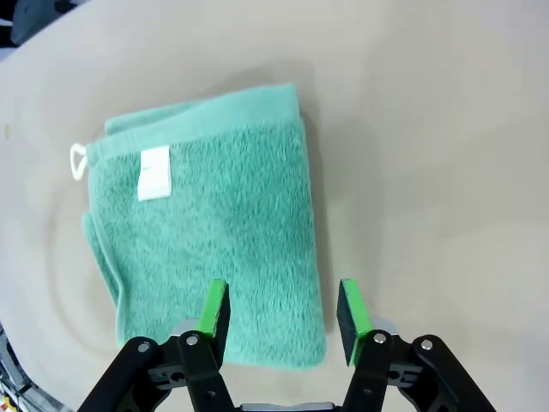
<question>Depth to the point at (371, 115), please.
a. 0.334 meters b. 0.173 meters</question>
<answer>b</answer>
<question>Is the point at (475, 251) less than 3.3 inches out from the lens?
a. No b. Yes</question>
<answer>a</answer>
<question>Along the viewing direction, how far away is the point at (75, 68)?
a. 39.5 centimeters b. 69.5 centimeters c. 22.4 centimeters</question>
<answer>c</answer>
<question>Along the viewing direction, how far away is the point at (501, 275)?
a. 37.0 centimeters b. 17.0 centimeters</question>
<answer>b</answer>
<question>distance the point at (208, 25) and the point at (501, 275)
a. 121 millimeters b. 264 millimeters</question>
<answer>b</answer>
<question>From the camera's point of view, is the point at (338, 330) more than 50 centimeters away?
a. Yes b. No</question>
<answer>b</answer>
